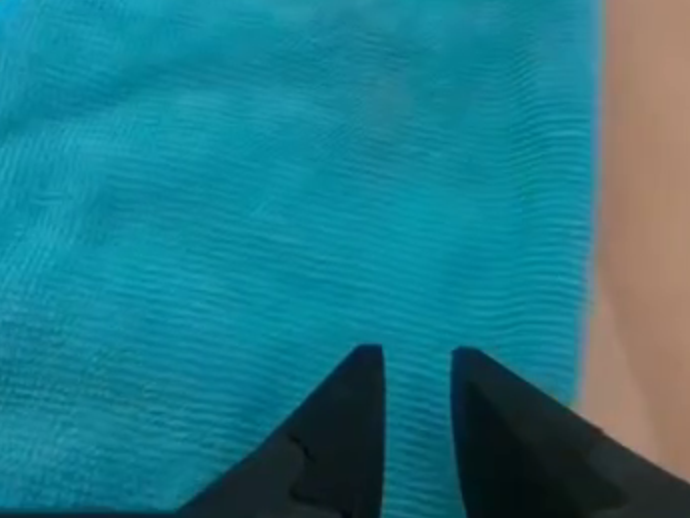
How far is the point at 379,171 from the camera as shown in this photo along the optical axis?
0.145 metres

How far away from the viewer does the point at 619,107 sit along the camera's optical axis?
16.2 centimetres

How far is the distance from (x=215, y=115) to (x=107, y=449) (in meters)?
0.073

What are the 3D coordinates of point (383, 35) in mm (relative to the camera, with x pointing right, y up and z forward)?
(9, 54, 158)

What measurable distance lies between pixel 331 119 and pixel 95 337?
0.068 meters

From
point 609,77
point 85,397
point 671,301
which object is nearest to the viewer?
point 85,397

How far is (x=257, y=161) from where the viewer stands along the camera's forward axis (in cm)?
14.2

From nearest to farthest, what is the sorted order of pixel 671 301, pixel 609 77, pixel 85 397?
pixel 85 397
pixel 671 301
pixel 609 77

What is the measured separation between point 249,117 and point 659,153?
9.9cm

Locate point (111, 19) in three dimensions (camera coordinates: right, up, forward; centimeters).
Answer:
(-5.3, 5.5, 15.0)

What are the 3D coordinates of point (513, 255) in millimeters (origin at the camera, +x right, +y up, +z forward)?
(36, 1, 137)

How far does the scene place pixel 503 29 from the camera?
0.526ft

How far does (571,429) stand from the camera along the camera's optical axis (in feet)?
0.243

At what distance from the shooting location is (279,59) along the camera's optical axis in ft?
0.500

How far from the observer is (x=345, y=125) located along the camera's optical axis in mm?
148

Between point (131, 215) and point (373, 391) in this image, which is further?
point (131, 215)

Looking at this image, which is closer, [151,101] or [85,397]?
[85,397]

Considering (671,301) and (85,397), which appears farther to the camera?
(671,301)

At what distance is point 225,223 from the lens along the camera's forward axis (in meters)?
0.137

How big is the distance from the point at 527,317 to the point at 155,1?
0.363 ft

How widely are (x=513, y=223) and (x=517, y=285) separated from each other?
15mm

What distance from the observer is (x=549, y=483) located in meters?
0.063

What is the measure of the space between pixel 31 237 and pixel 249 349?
1.93 inches
